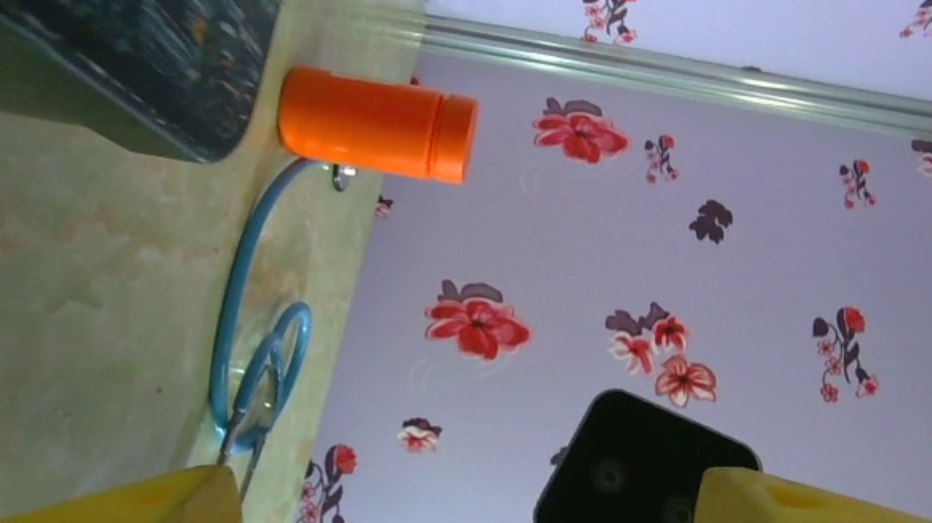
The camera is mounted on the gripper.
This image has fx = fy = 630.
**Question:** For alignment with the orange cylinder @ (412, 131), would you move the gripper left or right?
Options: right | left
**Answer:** left

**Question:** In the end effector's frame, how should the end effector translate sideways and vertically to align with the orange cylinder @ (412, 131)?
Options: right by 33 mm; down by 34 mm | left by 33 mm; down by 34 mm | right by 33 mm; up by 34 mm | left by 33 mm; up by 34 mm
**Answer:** left by 33 mm; down by 34 mm

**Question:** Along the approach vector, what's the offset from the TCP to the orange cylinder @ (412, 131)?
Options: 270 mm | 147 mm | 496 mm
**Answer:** 270 mm

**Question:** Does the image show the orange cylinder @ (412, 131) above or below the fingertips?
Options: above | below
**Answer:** above

